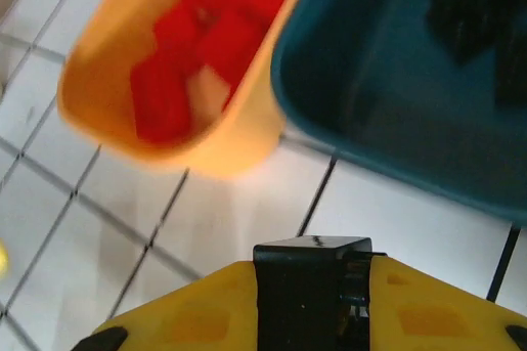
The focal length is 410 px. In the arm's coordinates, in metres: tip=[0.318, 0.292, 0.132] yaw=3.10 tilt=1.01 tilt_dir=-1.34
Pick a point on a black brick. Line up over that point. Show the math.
Black brick: at (311, 295)
Spot straight below the gripper: (311, 284)
Offset right in the image: about 0.008 m
Offset up in the image: about -0.005 m
Image right, in the arm's axes = (cos(yaw), sin(yaw)) = (cos(3.10), sin(3.10)) = (-0.999, 0.042)
Image up, in the arm's axes = (-sin(yaw), cos(yaw)) = (-0.042, -0.999)
Move = offset right * image right + offset up * image up = 0.008 * (-0.999, 0.042) + (-0.005) * (-0.042, -0.999) = (-0.008, 0.005) m
Goal = tip + move = (0.318, 0.292) + (-0.008, 0.005) = (0.310, 0.297) m
Distance to move = sqrt((-0.008)^2 + 0.005^2) = 0.009 m
Lined up before the move (within 0.02 m)? 0.009 < 0.02, so yes
